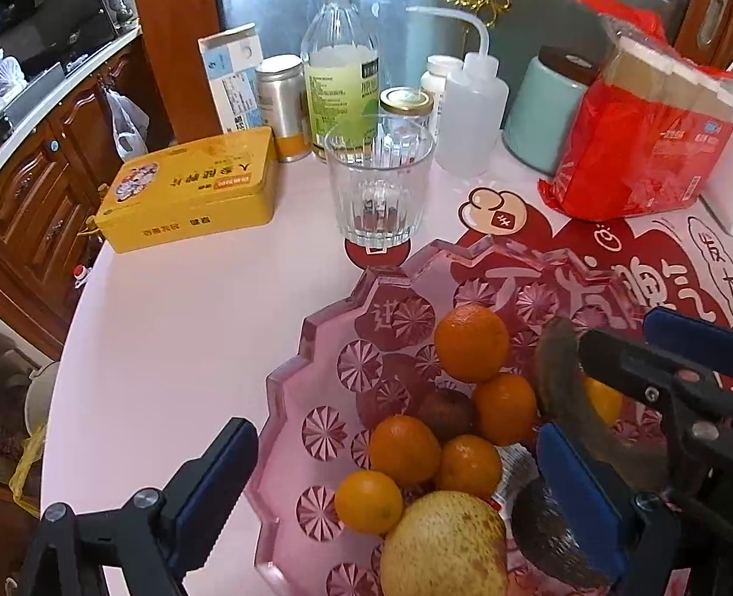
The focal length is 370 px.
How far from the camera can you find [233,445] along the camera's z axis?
0.314 ft

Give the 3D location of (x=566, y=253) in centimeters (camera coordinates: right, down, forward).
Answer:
(13.0, -3.1, 21.4)

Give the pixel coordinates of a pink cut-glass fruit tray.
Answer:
[301,354]

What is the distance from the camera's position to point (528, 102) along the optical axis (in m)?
0.330

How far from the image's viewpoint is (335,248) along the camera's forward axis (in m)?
0.312

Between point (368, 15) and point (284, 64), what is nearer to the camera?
point (284, 64)

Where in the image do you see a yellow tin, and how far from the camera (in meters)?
(193, 190), 0.292 meters

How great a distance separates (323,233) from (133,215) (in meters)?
0.187

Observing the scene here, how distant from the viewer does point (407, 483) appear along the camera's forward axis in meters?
0.172

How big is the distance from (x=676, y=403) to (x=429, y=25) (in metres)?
0.452

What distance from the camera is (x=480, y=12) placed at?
0.322 m

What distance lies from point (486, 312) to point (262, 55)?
37.1 centimetres

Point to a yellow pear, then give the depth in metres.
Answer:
(443,559), 0.119 metres

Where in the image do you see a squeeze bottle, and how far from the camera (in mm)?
[470,116], 312 mm

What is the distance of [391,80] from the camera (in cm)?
39.1

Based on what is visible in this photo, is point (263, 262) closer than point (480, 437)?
No

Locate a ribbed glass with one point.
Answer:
(379, 190)

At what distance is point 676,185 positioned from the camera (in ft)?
0.996

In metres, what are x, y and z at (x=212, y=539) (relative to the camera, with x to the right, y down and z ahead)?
(-0.042, 0.062, 0.074)

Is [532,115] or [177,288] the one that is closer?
[177,288]

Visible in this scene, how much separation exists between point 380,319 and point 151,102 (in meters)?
1.912

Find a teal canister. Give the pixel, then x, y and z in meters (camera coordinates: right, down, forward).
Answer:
[545,110], at (0.183, -0.202, 0.317)

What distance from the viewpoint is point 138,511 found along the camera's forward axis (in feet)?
0.205
